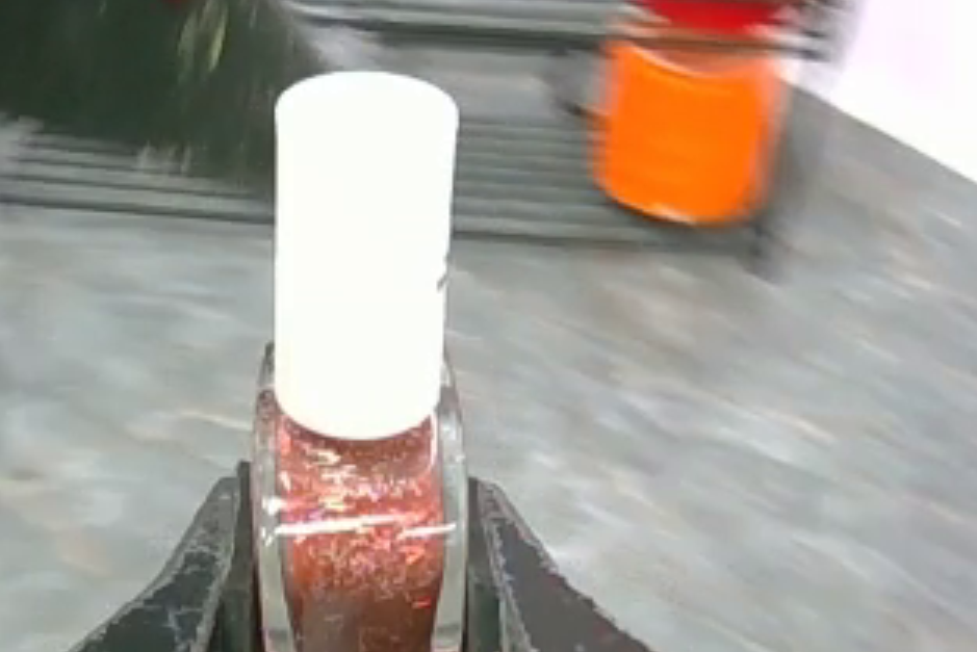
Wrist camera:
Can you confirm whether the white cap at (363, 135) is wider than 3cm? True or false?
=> false
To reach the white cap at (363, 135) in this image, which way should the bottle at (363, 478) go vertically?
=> up
